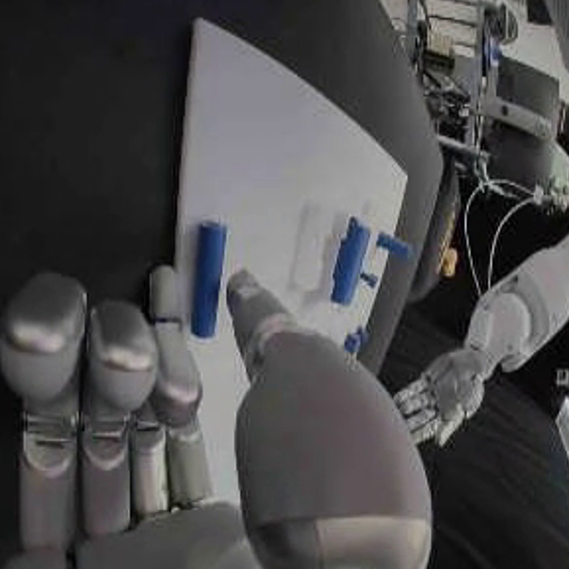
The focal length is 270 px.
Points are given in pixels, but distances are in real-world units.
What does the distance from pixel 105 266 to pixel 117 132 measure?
4.8 centimetres

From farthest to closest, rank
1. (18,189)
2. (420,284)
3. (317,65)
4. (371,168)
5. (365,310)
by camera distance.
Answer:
1. (420,284)
2. (365,310)
3. (371,168)
4. (317,65)
5. (18,189)

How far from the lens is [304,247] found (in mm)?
219

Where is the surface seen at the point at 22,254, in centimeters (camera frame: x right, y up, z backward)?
(-9.9, 1.5, -7.0)

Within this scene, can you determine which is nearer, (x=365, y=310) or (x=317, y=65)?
(x=317, y=65)

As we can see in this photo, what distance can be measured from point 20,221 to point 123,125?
0.05 metres

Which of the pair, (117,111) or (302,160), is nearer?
(117,111)

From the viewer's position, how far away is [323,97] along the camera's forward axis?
188mm

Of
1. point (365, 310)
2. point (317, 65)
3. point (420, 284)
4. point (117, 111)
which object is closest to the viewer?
point (117, 111)

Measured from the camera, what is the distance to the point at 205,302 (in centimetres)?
13.0

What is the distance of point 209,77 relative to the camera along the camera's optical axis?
11.3 centimetres

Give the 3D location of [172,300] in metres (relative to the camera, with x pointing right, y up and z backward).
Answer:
(-0.051, -0.005, -0.116)

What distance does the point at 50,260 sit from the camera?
3.14 inches

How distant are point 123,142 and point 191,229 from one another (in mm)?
49

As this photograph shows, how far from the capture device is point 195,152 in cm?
12.0

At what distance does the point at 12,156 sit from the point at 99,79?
1.60 inches

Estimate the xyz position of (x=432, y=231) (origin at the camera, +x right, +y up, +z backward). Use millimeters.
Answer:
(811, 254, -1392)

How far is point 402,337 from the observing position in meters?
2.15

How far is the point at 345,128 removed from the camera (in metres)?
0.22

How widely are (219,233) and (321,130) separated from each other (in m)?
0.12

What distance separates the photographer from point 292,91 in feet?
0.53

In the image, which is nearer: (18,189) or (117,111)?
(18,189)

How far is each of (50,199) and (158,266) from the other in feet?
0.20
